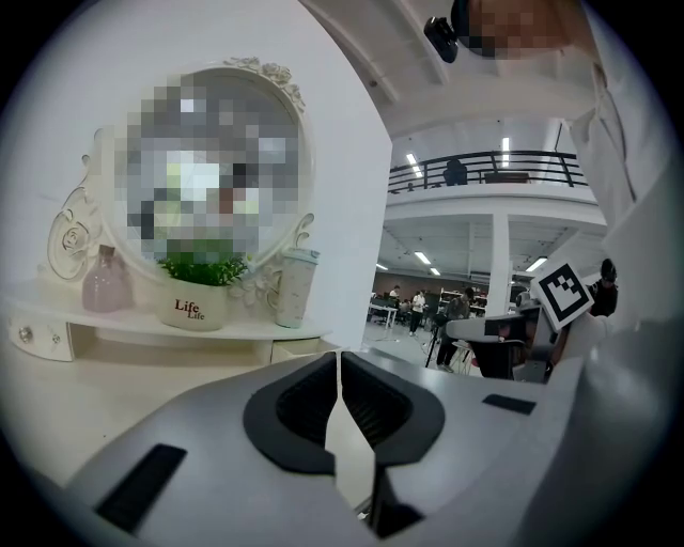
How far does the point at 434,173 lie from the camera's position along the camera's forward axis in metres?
2.703

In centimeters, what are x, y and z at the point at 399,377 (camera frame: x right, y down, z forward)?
(2.9, 5.1, 6.8)

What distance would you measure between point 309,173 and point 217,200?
28.2 cm

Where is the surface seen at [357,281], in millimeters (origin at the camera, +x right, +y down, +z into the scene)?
(82, 35, 746)

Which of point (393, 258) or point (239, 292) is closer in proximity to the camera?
point (239, 292)

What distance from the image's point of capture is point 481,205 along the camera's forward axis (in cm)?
180.4

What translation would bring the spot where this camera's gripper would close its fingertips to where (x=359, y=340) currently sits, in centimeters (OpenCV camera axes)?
(9.8, 30.5, 72.2)

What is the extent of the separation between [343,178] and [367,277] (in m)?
0.470

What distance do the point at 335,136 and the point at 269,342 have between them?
0.729 m

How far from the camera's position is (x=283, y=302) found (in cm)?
35.7

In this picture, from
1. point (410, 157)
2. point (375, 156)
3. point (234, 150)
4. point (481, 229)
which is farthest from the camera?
point (410, 157)

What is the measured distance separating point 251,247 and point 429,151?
5309mm

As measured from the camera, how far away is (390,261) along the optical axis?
481.3 centimetres

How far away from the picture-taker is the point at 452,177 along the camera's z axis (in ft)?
8.167

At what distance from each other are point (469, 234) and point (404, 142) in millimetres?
3128

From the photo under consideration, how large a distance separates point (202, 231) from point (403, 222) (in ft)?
10.032

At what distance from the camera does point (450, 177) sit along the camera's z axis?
8.247 feet

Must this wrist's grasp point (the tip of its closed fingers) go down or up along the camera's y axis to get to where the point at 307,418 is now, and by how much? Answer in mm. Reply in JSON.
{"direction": "down", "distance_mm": 22}

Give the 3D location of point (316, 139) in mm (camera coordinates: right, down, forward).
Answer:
(-79, -466, 459)

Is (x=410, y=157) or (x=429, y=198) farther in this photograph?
(x=410, y=157)

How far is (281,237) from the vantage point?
411 mm

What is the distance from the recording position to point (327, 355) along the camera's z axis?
0.097 meters

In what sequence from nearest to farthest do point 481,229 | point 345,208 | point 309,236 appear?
1. point 309,236
2. point 345,208
3. point 481,229

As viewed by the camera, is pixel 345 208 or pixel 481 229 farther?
pixel 481 229

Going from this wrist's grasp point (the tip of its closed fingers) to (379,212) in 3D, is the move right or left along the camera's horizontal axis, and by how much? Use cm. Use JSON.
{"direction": "right", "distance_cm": 21.6}

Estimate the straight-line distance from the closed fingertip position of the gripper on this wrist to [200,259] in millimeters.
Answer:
252

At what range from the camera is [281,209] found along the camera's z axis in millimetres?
418
